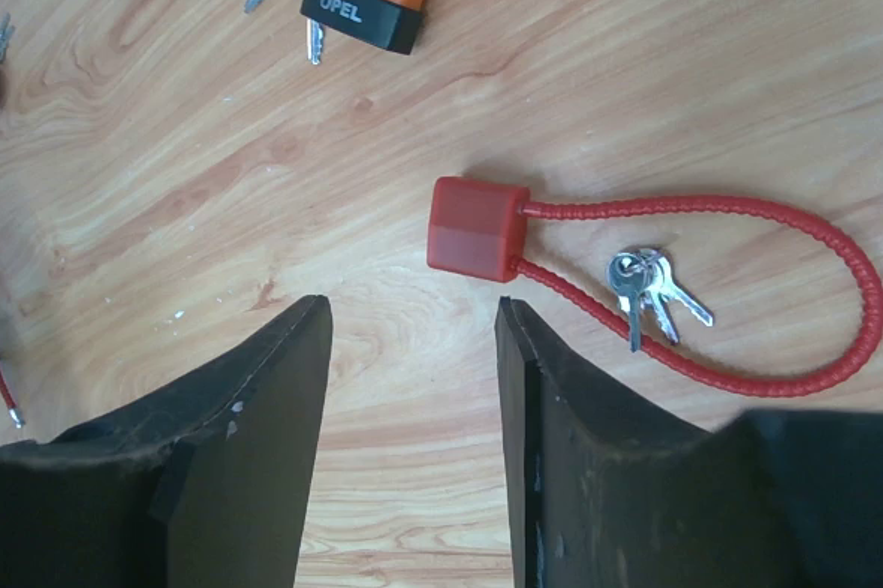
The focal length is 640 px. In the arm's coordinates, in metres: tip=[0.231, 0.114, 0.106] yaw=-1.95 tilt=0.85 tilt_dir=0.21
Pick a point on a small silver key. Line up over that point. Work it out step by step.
Small silver key: pixel (629, 267)
Spot straight below the gripper: (559, 239)
Offset right in the picture ≈ 0.027 m
Offset up in the picture ≈ -0.005 m
Picture right, in the arm's axes = (cos(yaw), sin(yaw)) = (cos(-1.95), sin(-1.95)) = (-0.370, -0.929)
Picture up, in the arm's axes = (-sin(yaw), cos(yaw)) = (0.929, -0.370)
Move = offset right * picture right + offset up * picture up = 0.027 * (-0.370, -0.929) + (-0.005) * (0.929, -0.370) = (-0.015, -0.023) m
New position = tip + move = (0.231, 0.114) + (-0.015, -0.023) = (0.216, 0.091) m
Length of the move = sqrt((-0.015)^2 + (-0.023)^2) = 0.027 m
Lined up before the move (within 0.02 m)? 0.027 >= 0.02, so no
